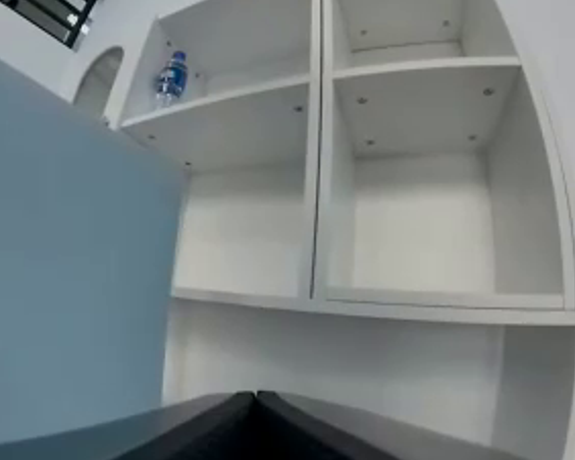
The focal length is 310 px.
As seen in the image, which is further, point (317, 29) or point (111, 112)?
point (111, 112)

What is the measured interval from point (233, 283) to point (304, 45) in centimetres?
59.3

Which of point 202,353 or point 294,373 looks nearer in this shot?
point 294,373

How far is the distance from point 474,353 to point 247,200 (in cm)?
53.8

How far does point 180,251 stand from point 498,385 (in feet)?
2.326

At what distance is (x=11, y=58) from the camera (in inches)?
52.59

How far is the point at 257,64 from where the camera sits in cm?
76.7

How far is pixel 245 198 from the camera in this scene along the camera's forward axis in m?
0.683

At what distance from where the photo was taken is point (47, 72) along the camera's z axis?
1571 millimetres

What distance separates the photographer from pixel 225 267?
2.151 feet

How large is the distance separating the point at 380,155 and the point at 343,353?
0.388 m

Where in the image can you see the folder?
(13, 261)

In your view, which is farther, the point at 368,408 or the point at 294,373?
the point at 294,373

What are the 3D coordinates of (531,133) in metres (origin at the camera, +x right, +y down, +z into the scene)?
(0.302, -0.122, 0.326)

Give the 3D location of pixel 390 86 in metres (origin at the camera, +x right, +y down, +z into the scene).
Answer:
(0.147, -0.202, 0.408)

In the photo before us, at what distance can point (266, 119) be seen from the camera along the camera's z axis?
1.685 feet

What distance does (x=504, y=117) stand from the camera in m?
0.410

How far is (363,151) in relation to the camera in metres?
0.588
